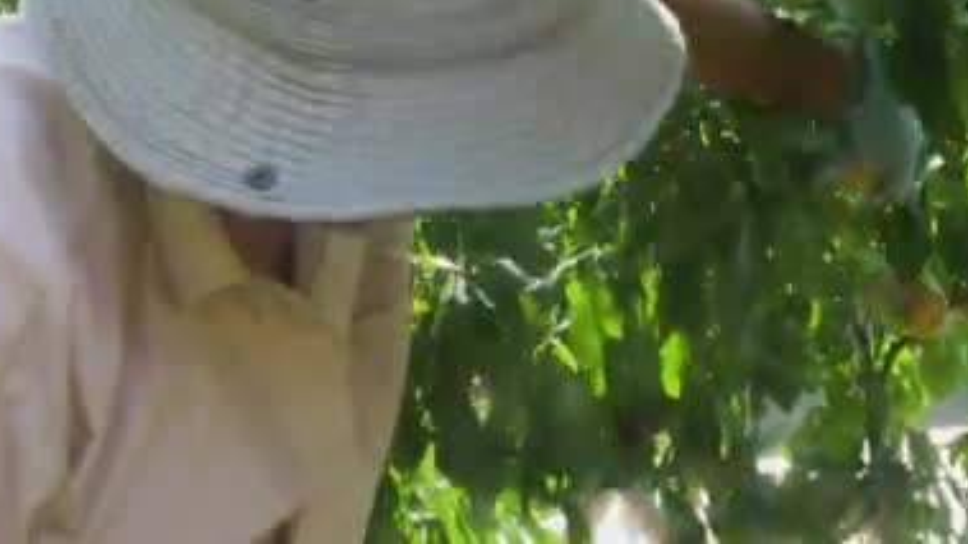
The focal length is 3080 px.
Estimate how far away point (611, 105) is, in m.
1.445
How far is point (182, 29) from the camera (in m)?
1.389
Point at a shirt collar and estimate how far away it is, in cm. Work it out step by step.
Pixel: (226, 269)
Endpoints: (157, 243), (404, 254)
Apparent size = √((404 − 157)² + (254 − 243)²) = 247 px
Real size ≈ 11.8 cm
Depth = focal length × real size / apparent size = 3080 × 11.8 / 247 = 147.1 cm
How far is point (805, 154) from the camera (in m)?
1.880
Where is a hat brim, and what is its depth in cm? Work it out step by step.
Pixel: (325, 111)
Endpoints: (39, 34), (647, 141)
Apparent size = √((647 − 39)² + (141 − 34)²) = 617 px
Real size ≈ 27.8 cm
Depth = focal length × real size / apparent size = 3080 × 27.8 / 617 = 138.8 cm
